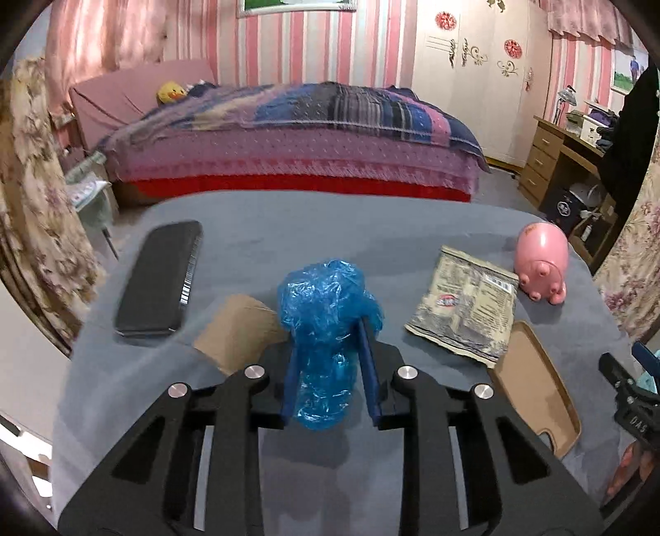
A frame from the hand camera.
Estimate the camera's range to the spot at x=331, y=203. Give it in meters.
0.338 m
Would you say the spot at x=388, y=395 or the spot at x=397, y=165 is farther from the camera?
the spot at x=397, y=165
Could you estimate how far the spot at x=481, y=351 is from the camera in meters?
0.165 m
